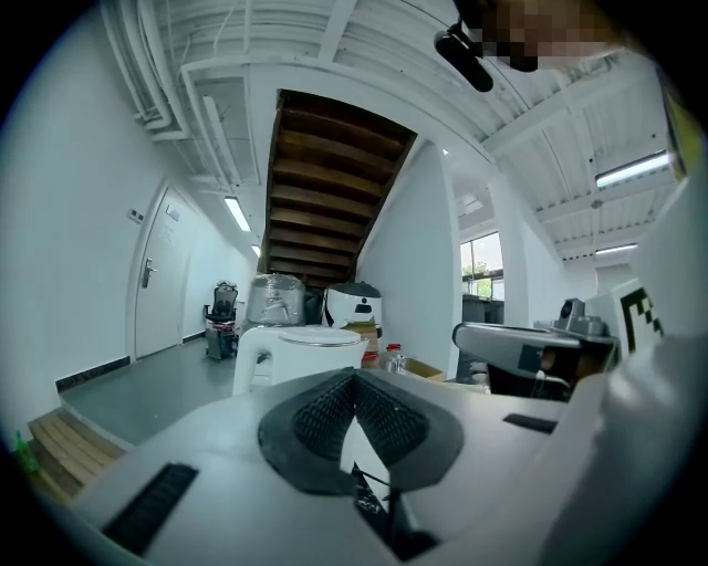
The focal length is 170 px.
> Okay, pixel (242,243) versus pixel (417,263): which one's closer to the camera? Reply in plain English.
That would be pixel (417,263).
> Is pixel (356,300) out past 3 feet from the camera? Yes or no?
Yes
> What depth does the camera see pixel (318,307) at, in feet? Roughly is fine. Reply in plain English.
About 7 feet.
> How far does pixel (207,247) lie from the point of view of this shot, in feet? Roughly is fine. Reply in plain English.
Maybe 8 feet.
